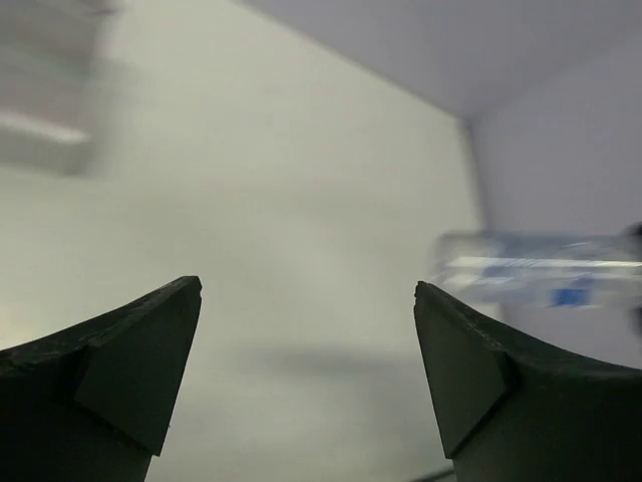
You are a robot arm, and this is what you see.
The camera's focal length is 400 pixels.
[request] How much distance separates the camera from point [87, 311]?
[1] 36.4 centimeters [2] 54.6 centimeters
[reply] 1
[request] What is the depth value of point [167, 73]?
[1] 23.2 centimeters [2] 49.1 centimeters
[reply] 2
[request] Straight-line distance, point [406, 90] to point [505, 100]?
[1] 23.6 centimeters [2] 35.2 centimeters [3] 15.9 centimeters [4] 52.4 centimeters
[reply] 1
[request] Estimate how far from the lens point [505, 100] is.
[1] 87.8 centimeters [2] 42.7 centimeters
[reply] 1
